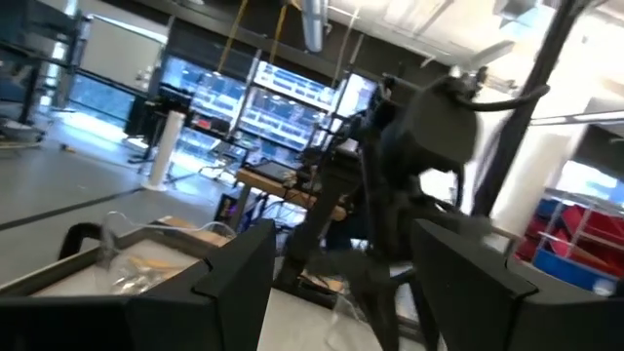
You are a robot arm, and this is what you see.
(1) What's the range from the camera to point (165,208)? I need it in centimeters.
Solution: It's about 296.6 cm away.
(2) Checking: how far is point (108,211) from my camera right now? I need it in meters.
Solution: Close to 2.494 m.
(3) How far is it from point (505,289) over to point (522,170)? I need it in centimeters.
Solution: Around 436.2 cm, point to point.
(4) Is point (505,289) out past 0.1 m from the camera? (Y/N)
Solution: N
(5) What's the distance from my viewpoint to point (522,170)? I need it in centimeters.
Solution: Close to 369.8 cm.
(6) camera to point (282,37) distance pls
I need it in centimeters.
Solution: 453.9 cm or so.
